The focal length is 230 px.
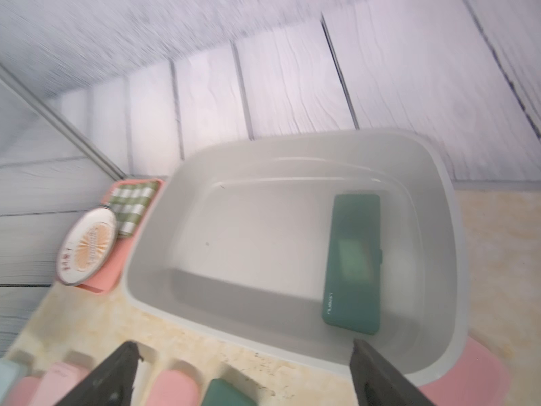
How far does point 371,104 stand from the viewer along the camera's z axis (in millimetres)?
350

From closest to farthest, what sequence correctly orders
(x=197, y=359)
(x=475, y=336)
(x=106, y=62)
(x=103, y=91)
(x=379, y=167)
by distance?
(x=475, y=336), (x=197, y=359), (x=379, y=167), (x=106, y=62), (x=103, y=91)

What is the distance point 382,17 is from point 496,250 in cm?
30.8

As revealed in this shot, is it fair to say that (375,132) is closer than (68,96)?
Yes

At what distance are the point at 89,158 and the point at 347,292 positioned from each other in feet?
2.421

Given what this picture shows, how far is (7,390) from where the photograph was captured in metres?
0.363

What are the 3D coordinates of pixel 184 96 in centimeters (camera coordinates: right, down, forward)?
(-17.7, -20.1, 45.2)

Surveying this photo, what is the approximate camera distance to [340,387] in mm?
279

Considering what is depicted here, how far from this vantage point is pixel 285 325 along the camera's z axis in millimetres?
318

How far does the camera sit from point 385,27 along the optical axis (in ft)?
1.011

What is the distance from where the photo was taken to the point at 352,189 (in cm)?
41.0

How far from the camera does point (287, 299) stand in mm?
337

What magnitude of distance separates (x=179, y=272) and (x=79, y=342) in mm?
246

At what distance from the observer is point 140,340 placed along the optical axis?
371mm

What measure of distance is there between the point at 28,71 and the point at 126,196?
326 mm

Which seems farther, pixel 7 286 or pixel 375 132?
pixel 7 286

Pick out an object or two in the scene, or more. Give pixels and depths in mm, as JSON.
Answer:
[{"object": "pencil case", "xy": [351, 264], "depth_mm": 326}]

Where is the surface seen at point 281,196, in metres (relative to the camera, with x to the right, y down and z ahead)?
(0.017, -0.010, 0.438)
